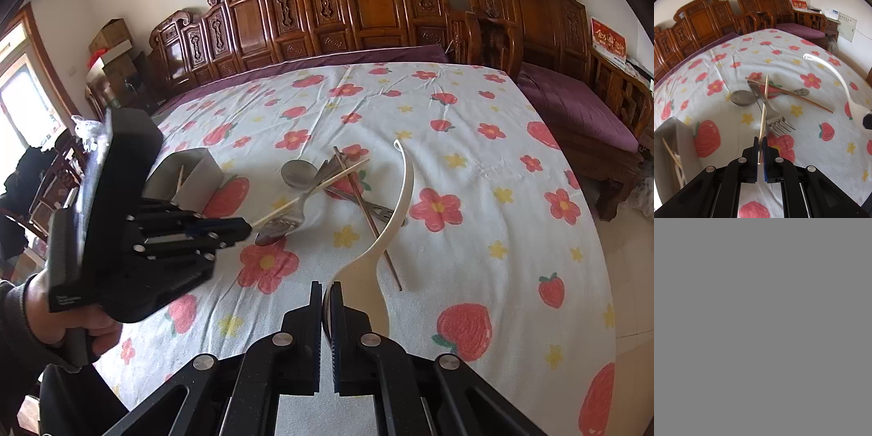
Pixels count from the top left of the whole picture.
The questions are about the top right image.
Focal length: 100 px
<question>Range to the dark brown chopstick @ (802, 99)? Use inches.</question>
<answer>7.8</answer>
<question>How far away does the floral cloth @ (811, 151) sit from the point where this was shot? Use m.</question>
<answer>0.145</answer>
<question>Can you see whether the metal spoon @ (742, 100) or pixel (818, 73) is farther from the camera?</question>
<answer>pixel (818, 73)</answer>
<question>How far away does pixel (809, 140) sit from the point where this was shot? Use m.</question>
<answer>0.154</answer>
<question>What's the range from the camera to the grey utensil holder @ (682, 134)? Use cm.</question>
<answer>13.9</answer>
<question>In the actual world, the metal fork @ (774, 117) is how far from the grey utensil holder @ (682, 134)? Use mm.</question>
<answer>171</answer>
